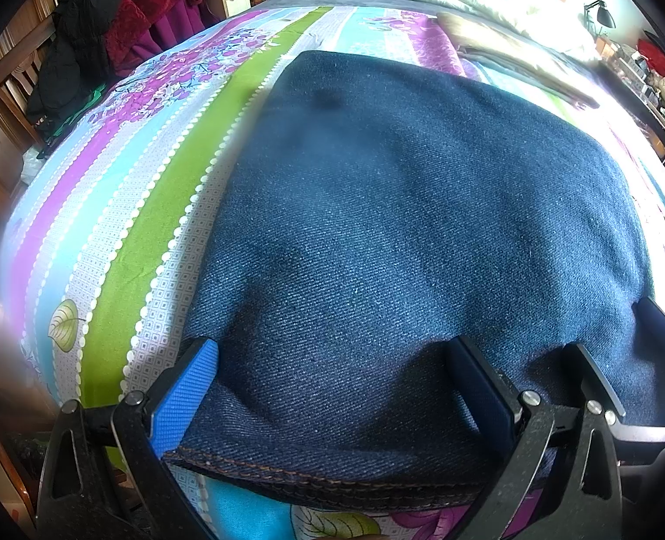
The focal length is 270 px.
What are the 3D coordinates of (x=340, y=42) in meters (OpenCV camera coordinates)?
(0.012, -0.301, 0.260)

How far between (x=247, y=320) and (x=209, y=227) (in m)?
0.067

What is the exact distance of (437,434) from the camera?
0.263 feet

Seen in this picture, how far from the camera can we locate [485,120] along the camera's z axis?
13.3 centimetres

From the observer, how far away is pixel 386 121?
0.431 ft

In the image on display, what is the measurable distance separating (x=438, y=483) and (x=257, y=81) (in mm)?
306

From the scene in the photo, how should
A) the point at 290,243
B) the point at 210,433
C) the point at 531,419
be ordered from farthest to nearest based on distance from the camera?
the point at 290,243, the point at 210,433, the point at 531,419

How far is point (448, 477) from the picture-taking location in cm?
6.2

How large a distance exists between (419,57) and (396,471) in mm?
380

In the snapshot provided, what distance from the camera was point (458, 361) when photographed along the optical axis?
0.085 m

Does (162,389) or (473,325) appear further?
(473,325)

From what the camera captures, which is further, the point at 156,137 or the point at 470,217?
the point at 156,137

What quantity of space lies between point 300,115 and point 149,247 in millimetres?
117

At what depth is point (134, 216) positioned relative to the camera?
138 mm

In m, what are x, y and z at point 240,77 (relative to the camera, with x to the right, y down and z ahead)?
(-0.093, -0.197, 0.210)

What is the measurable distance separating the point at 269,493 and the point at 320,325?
0.068 meters

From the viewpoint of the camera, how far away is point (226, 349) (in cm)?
9.6

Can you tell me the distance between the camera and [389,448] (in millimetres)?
79

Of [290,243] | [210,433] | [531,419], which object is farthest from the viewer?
[290,243]

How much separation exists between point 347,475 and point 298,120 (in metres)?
0.169

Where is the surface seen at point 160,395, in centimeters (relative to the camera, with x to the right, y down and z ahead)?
(-4.9, 3.6, 6.0)

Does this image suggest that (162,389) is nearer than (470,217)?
Yes

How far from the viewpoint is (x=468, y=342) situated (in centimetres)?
8.6
